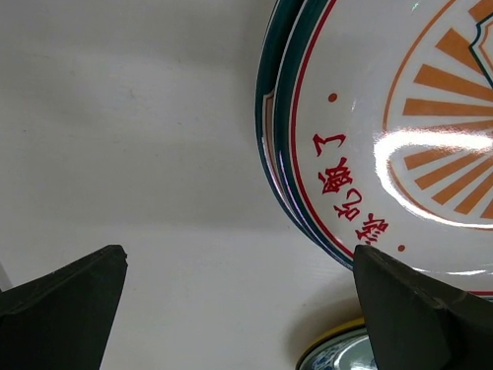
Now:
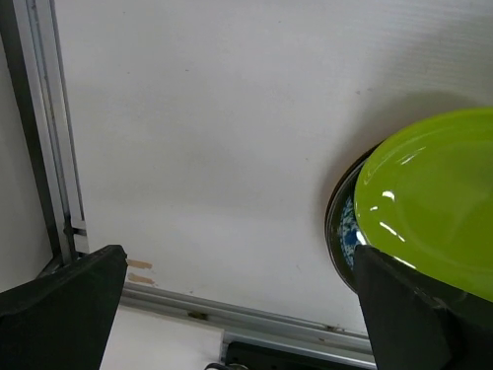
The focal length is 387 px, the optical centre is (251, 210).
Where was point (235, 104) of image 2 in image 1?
[186, 311]
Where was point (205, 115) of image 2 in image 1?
[159, 317]
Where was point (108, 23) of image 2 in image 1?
[49, 259]
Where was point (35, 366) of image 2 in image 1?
on the gripper
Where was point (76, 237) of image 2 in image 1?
hidden
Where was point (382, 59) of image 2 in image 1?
[323, 289]
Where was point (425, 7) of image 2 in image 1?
hidden
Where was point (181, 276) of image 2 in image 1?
out of view
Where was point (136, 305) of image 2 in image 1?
out of view
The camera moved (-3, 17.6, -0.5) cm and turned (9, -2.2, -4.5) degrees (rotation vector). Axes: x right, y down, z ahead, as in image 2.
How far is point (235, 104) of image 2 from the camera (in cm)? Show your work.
Same point in image 1: (186, 311)
Lens distortion: small
Corrected for the turn = (186, 311) rotated by (-9, 2.2, 4.5) degrees = (188, 373)
Shift in y = 373 - 104 = 269 px
Pixels from centre = 373 - 210 = 163 px
Depth = (focal length × move down - pixels from centre × move ahead) / shift = (387 × 17.6 - 163 × (-0.5)) / 269 = (6811.2 - (-81.5)) / 269 = 6892.7 / 269 = 25.6 cm
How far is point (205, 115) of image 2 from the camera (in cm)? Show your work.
Same point in image 1: (159, 317)
Lens distortion: small
Corrected for the turn = (159, 317) rotated by (-9, 2.2, 4.5) degrees = (159, 377)
Shift in y = 377 - 115 = 262 px
Pixels from centre = 377 - 210 = 167 px
Depth = (focal length × move down - pixels from centre × move ahead) / shift = (387 × 17.6 - 167 × (-0.5)) / 262 = (6811.2 - (-83.5)) / 262 = 6894.7 / 262 = 26.3 cm
